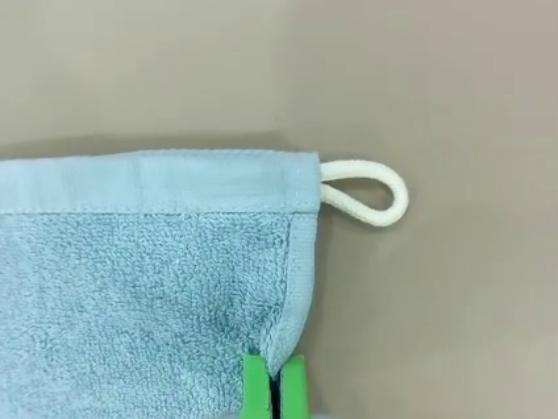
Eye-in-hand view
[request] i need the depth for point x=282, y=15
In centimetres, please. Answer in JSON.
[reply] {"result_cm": 14.6}
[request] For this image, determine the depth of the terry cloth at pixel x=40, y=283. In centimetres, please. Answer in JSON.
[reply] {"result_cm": 14.0}
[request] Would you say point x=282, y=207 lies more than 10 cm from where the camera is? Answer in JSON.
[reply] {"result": true}
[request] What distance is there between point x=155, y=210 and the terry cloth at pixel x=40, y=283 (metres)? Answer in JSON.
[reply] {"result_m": 0.048}
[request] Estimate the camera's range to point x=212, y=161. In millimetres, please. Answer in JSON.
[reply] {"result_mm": 133}
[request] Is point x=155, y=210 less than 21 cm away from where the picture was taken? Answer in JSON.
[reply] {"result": true}
